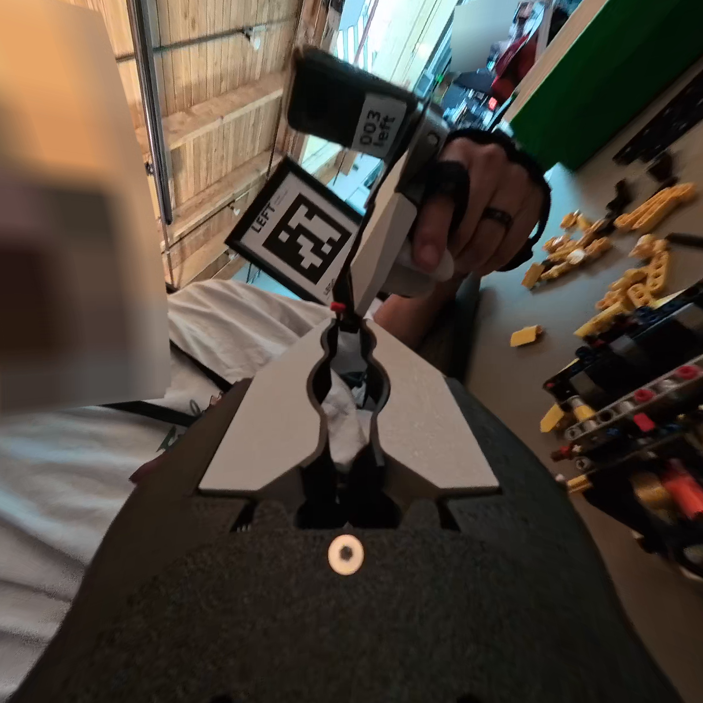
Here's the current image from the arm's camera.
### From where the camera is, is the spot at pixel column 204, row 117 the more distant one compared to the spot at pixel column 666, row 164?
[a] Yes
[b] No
[a] Yes

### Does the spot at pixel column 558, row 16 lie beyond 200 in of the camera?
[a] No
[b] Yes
[a] No

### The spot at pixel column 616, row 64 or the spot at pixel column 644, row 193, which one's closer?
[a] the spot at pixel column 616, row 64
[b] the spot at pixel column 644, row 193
[b] the spot at pixel column 644, row 193

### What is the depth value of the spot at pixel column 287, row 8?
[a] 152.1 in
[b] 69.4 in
[a] 152.1 in

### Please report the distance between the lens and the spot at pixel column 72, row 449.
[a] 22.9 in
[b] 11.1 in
[b] 11.1 in

